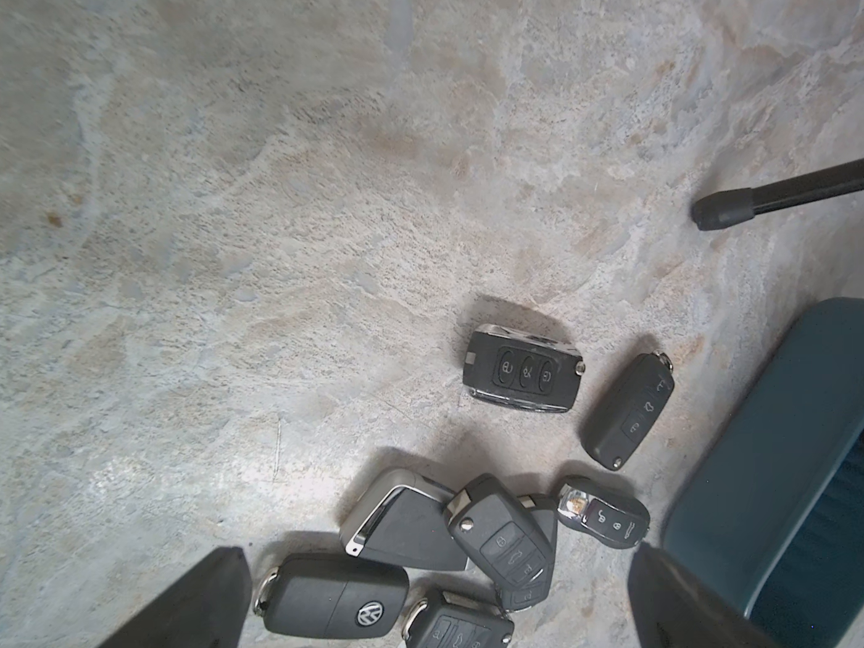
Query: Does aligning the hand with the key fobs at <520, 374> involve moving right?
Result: Yes
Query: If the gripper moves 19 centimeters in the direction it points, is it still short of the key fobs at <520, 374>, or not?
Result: No
